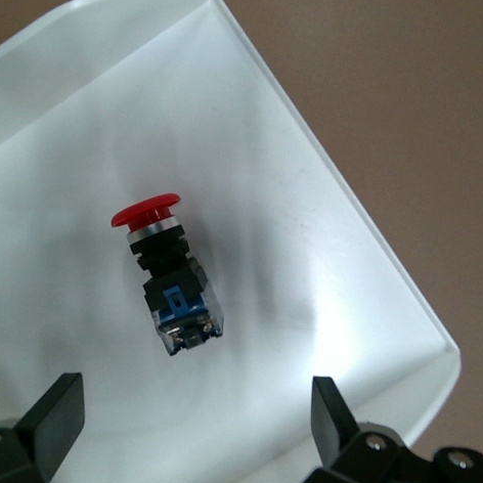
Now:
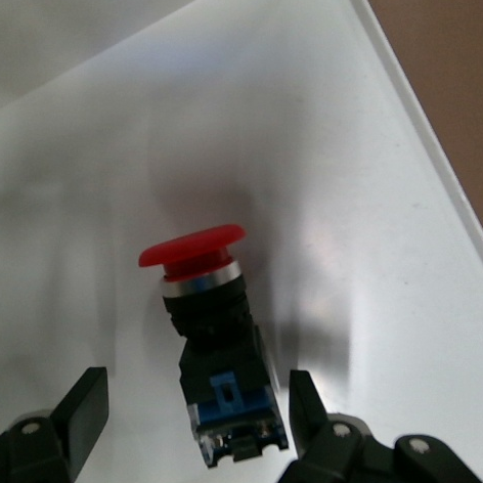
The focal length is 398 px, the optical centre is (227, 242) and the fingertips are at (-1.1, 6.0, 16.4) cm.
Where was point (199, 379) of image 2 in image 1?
[157, 294]
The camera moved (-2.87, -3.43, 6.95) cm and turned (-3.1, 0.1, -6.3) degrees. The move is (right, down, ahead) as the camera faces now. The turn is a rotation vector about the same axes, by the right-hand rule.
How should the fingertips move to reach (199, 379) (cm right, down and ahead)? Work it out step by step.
In image 1: (157, 294)
Lens distortion: small
Corrected for the turn = (157, 294) rotated by (3.1, -0.1, 6.3) degrees = (153, 264)
Shift in y = 264 - 379 = -115 px
Pixels from centre = 264 - 242 = 22 px
Depth = (focal length * move down - pixels from centre * move ahead) / shift = (398 * (-3.43) - 22 * 6.95) / (-115) = (-1365.14 - 152.9) / (-115) = -1518.04 / (-115) = 13.2 cm
Right of the camera = (x - centre x) * depth / focal length = (199 - 227) * 13.2 / 398 = -0.9 cm
Down from the camera = (y - centre y) * depth / focal length = (379 - 242) * 13.2 / 398 = 4.5 cm
From the fingertips = (right, down, depth) - fingertips = (-0.9, 4.5, 13.2) - (-1.1, 6.0, 16.4) = (0.2, -1.5, -3.2) cm
Between the fingers? maybe
